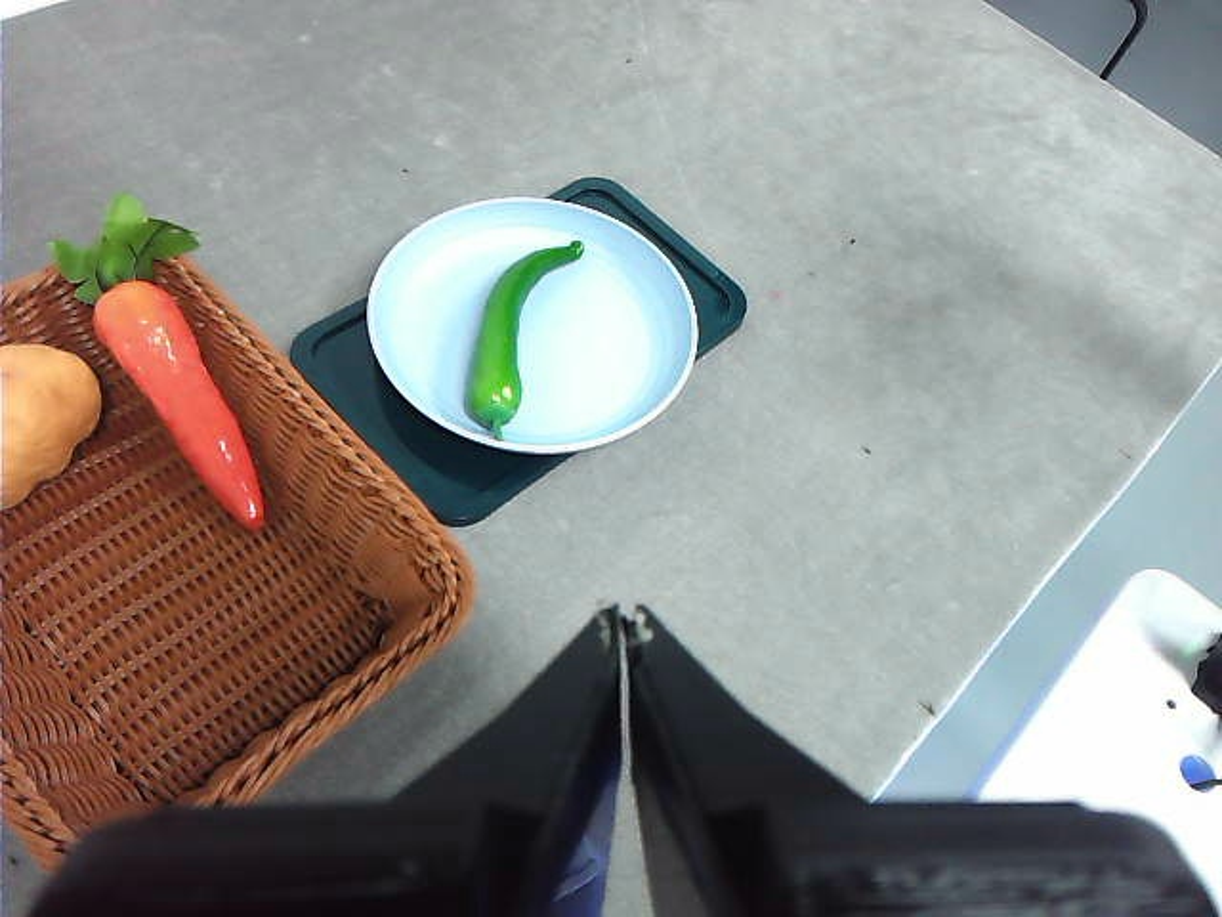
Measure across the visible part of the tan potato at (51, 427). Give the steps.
Physical size: about 6.3 cm
Opposite edges: (51, 348), (51, 478)
Apparent size = 478 - 348 = 130 px
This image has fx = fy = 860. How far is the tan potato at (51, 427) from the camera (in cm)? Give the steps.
Depth = focal length * physical size / apparent size = 860 * 6.3 / 130 = 41.7 cm
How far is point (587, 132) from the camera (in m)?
0.666
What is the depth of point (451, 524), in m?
0.477
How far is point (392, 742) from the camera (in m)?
0.415
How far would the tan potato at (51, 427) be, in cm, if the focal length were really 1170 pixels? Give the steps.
Depth = focal length * physical size / apparent size = 1170 * 6.3 / 130 = 56.7 cm
